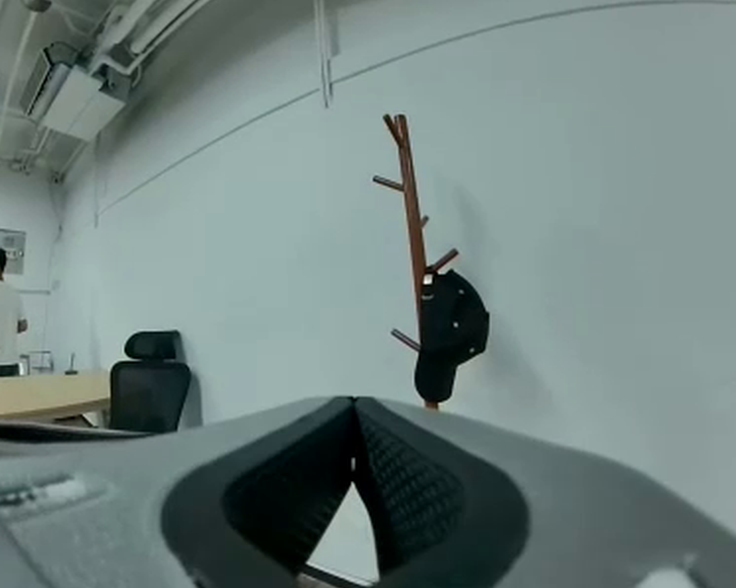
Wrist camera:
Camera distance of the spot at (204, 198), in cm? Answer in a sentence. The spot at (204, 198) sits 128.4 cm from the camera.
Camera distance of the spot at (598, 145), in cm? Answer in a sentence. The spot at (598, 145) sits 62.4 cm from the camera.
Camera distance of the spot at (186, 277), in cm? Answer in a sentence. The spot at (186, 277) sits 133.6 cm from the camera.
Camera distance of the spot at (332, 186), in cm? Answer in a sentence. The spot at (332, 186) sits 97.1 cm from the camera.
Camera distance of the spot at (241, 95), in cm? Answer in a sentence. The spot at (241, 95) sits 118.8 cm from the camera.
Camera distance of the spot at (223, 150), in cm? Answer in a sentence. The spot at (223, 150) sits 122.9 cm from the camera.
